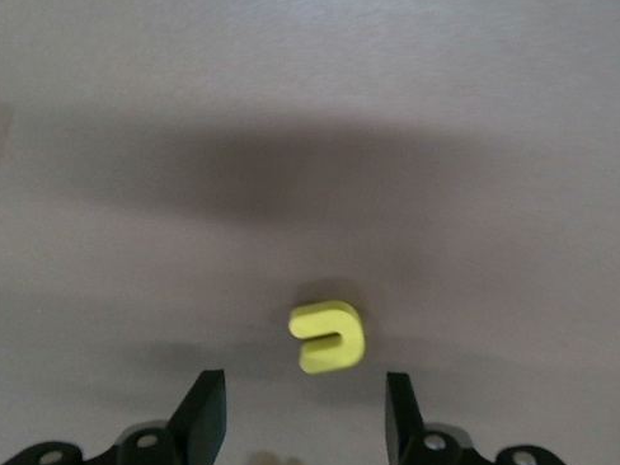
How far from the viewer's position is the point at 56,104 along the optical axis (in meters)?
0.165

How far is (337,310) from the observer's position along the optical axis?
0.171 m

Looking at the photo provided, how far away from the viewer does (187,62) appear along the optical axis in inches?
6.22

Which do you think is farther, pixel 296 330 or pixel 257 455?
pixel 257 455

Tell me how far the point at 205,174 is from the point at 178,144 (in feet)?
0.043

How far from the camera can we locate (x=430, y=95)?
155 millimetres

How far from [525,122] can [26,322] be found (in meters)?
0.191

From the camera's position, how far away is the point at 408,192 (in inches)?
6.49

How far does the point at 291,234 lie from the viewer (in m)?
0.172

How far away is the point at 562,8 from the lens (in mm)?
145

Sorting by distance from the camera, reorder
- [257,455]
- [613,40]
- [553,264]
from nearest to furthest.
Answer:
[613,40], [553,264], [257,455]

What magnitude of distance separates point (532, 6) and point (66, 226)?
0.171 m

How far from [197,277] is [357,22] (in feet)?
0.335

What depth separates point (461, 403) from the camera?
0.187 m

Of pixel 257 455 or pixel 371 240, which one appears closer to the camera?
pixel 371 240

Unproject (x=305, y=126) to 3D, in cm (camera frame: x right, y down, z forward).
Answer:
(-0.1, -3.5, 16.1)

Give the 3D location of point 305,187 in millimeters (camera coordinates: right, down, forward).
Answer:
(-1, -15, 167)

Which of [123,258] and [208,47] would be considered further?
[123,258]

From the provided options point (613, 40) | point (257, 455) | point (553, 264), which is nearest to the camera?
point (613, 40)

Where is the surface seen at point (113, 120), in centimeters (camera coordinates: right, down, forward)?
(-6.4, -3.7, 16.5)

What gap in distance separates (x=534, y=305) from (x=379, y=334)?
5.7cm

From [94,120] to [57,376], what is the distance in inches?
3.92

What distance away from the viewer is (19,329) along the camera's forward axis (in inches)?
7.44
